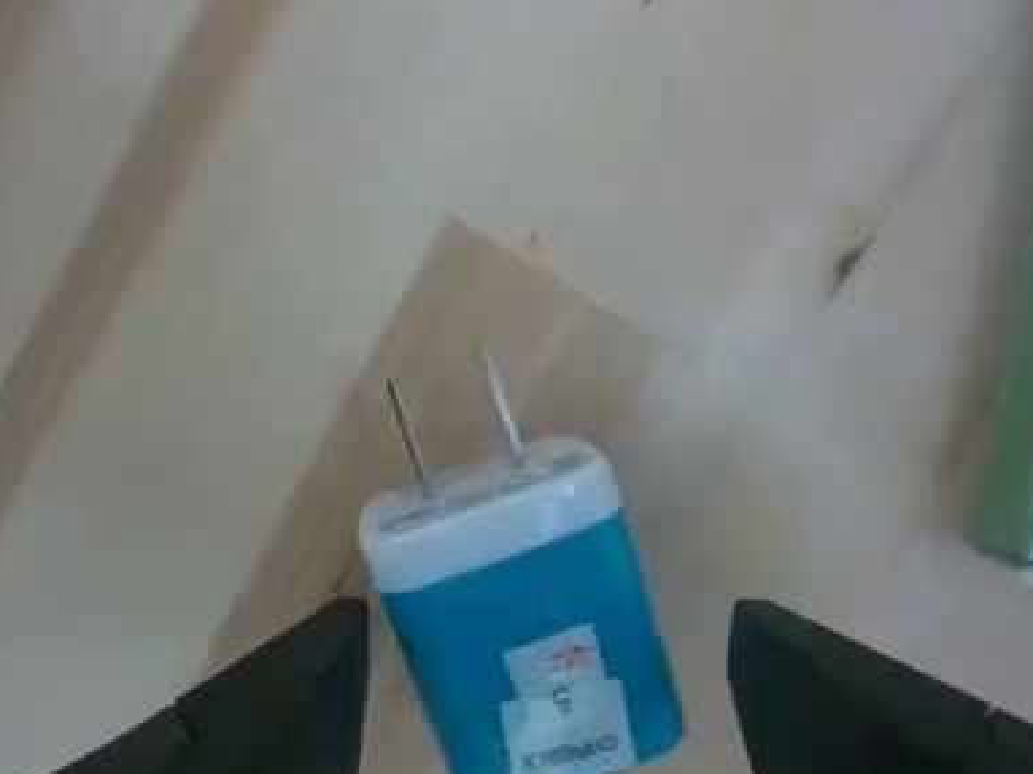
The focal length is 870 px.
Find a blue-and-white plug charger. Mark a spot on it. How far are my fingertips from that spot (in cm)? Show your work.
Where the fingertips would meet: at (553, 628), depth ~ 10.9 cm
Blue-and-white plug charger: at (516, 645), depth ~ 10.3 cm
Ahead = object depth - fingertip depth = 10.3 - 10.9 = -0.6 cm
Right of the fingertips ~ -0.5 cm
Down from the fingertips ~ 0.1 cm
Straight-line distance = sqrt(ahead**2 + right**2 + down**2) = sqrt((-0.6)**2 + (-0.5)**2 + 0.1**2) = 0.8 cm
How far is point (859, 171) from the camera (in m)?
0.13
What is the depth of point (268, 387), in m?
0.13
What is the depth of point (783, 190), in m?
0.13
